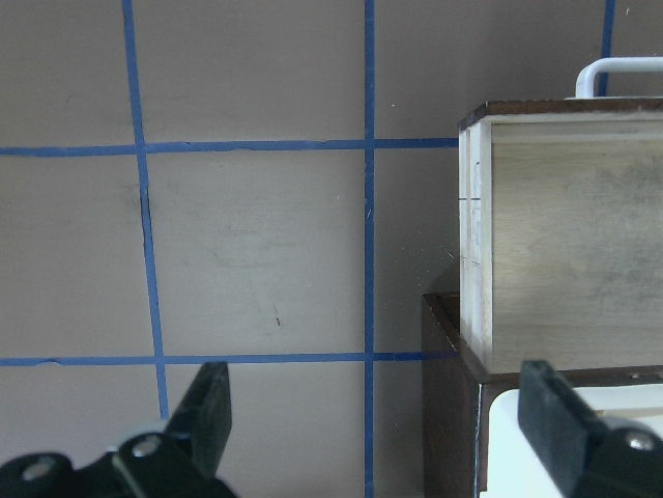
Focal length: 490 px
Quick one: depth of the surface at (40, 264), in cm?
The depth is 52.3 centimeters.
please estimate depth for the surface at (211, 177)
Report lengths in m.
Roughly 0.507 meters from the viewpoint.
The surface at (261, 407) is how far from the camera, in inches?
About 21.8 inches from the camera.
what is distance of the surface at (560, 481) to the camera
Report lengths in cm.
Approximately 11.5 centimeters.
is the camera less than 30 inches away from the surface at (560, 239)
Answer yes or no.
Yes
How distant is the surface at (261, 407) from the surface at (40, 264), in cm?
They're about 28.8 centimeters apart.
